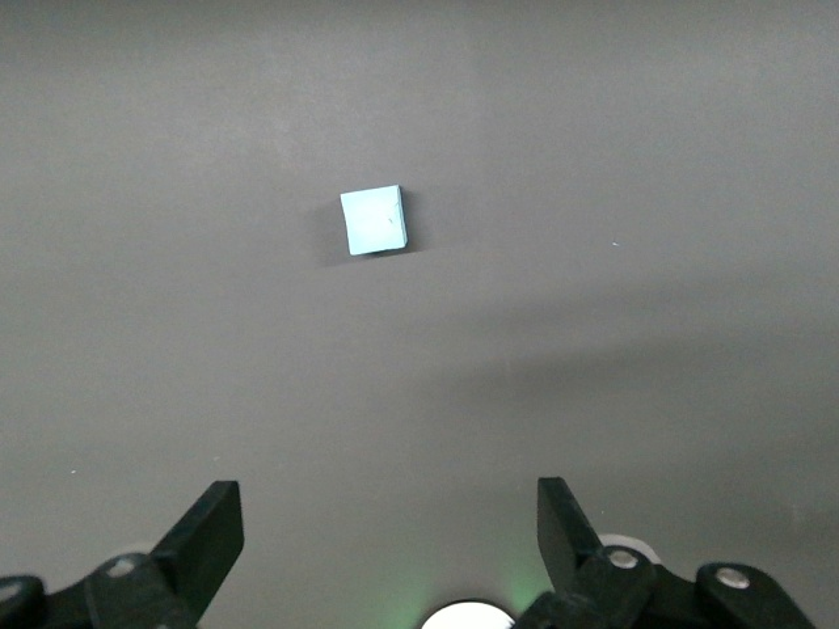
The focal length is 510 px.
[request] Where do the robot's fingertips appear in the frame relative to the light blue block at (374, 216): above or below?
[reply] Below.
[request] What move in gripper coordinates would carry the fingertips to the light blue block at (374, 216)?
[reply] Left by 4.0 centimeters, up by 13.5 centimeters, forward by 36.1 centimeters.
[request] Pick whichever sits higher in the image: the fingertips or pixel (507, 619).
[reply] The fingertips.
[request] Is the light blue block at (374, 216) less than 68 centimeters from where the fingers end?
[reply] Yes.
